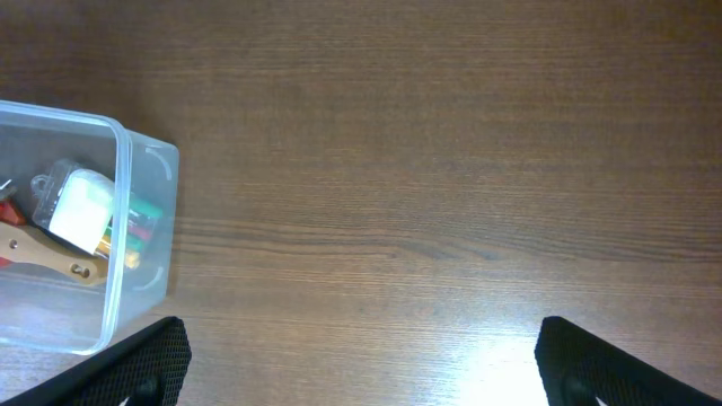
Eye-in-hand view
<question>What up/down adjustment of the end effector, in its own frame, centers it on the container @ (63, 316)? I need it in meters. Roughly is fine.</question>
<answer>Go 0.20 m down.</answer>
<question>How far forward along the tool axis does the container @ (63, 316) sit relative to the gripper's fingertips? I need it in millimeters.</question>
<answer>226 mm along the approach axis.</answer>
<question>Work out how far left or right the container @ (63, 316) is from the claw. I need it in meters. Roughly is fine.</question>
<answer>Just about 0.31 m left.</answer>
